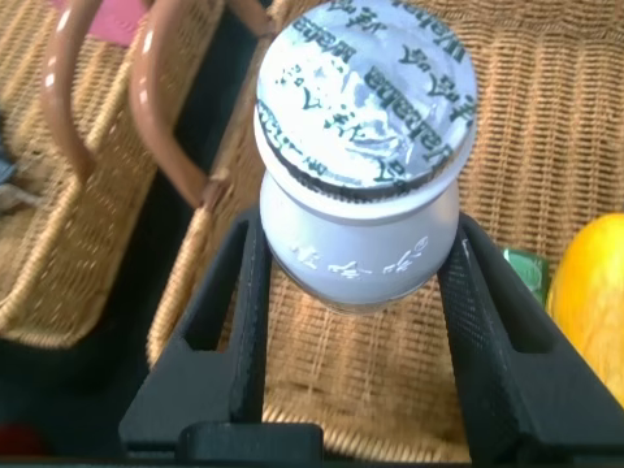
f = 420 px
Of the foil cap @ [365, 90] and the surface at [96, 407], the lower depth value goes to the foil cap @ [365, 90].
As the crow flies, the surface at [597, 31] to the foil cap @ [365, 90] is 31 centimeters.
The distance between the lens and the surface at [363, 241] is 8 centimeters.
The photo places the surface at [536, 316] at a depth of 8 centimeters.
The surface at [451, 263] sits 10 centimeters from the camera.
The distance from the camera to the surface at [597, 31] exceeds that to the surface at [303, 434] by 22 centimeters.
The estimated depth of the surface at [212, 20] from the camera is 33 centimeters.
